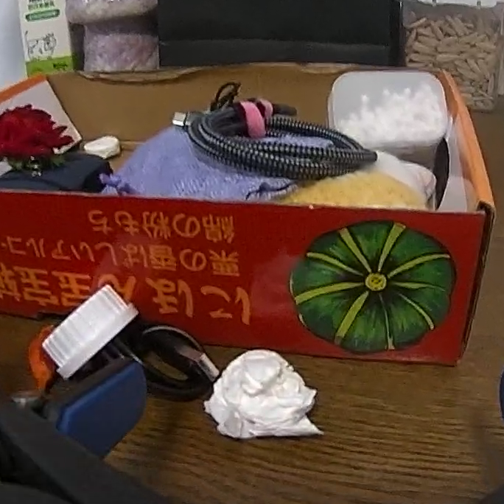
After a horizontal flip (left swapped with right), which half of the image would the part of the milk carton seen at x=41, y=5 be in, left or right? right
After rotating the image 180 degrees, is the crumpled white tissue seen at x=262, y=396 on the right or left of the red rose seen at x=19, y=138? left
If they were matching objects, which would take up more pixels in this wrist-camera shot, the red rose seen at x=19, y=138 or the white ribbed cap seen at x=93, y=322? the white ribbed cap
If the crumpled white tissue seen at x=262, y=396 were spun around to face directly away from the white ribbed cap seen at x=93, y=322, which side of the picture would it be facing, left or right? right
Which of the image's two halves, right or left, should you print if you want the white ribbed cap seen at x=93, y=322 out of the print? right
